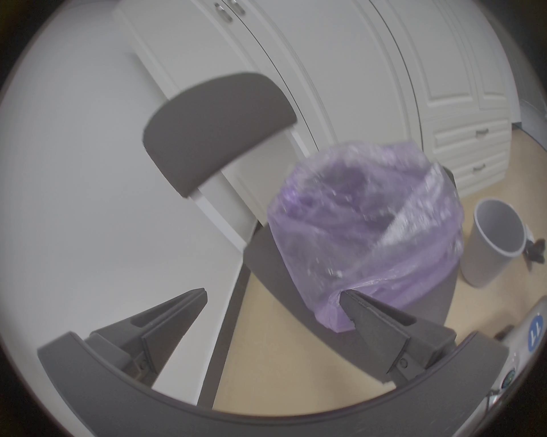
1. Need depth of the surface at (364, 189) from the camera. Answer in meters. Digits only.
0.210
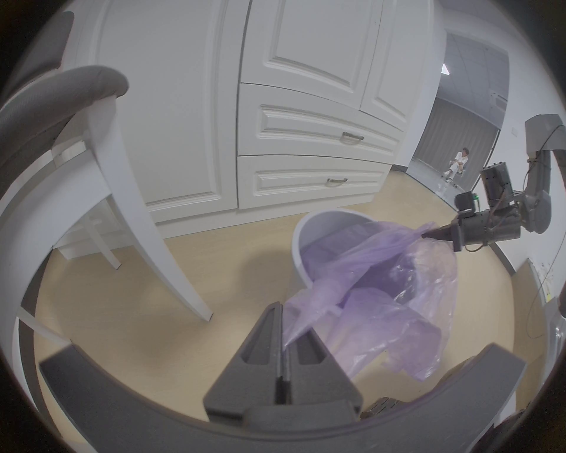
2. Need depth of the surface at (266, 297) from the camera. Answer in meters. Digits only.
0.384
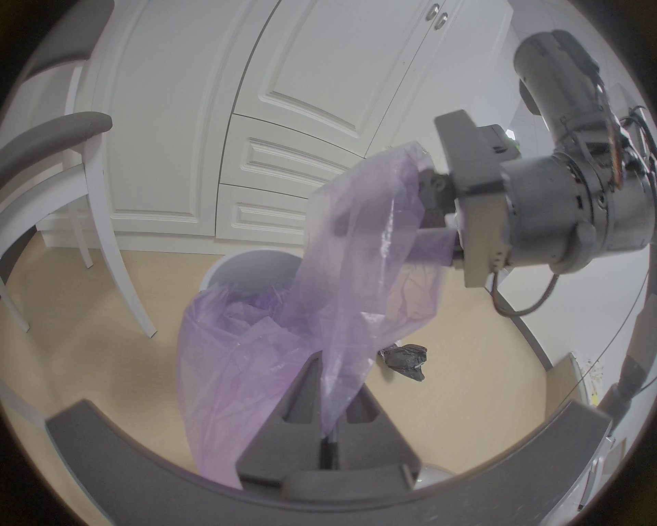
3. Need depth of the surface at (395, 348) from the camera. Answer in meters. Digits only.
0.469
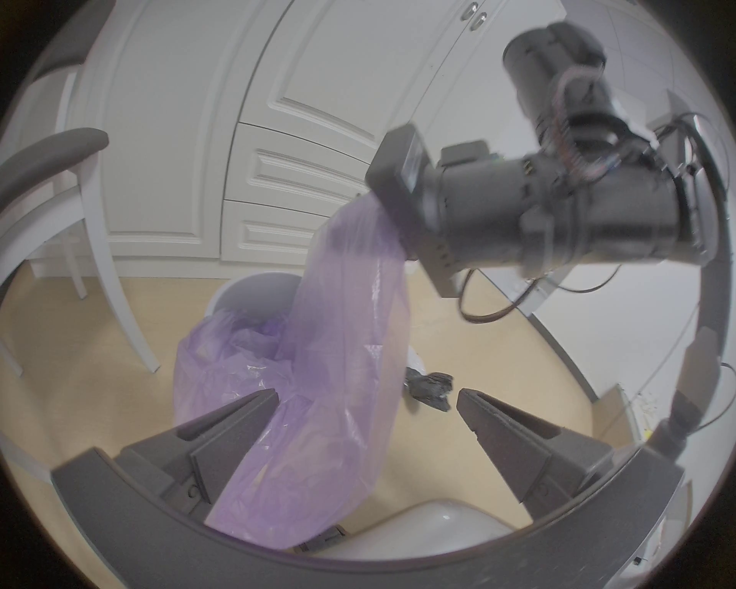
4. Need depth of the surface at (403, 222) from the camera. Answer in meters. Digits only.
0.085
